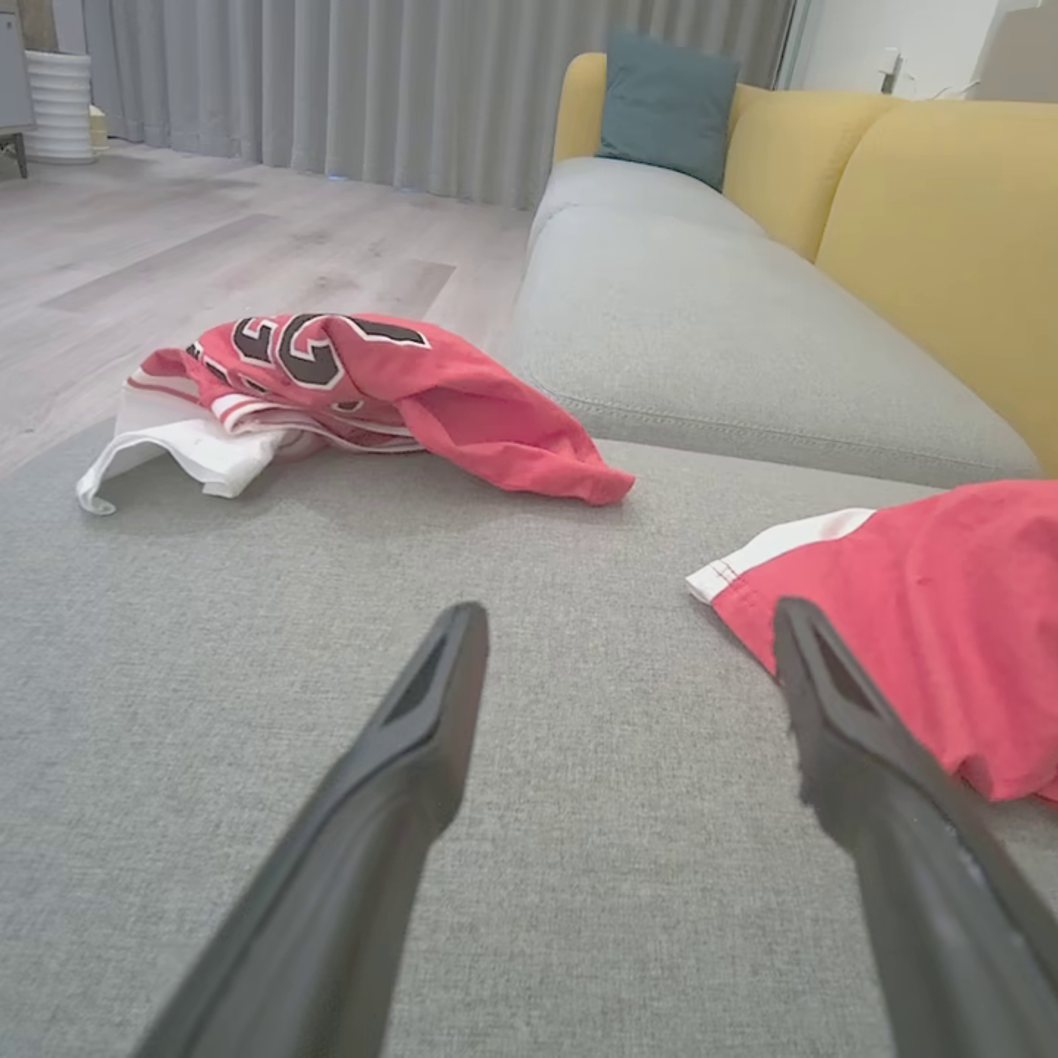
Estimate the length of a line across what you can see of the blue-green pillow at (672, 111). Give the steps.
Real size ≈ 44.0 cm
Edge pixels: (604, 102), (728, 119)
Size in the image = sqrt((728 - 604)^2 + (119 - 102)^2) = 125 px
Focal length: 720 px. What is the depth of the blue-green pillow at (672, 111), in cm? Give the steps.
Distance from the camera = focal length * real size / size in the image = 720 * 44.0 / 125 = 253.4 cm
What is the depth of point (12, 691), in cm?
22.7
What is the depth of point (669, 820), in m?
0.225
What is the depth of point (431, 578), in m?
0.303
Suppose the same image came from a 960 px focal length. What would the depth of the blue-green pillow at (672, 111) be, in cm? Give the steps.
Distance from the camera = focal length * real size / size in the image = 960 * 44.0 / 125 = 337.9 cm
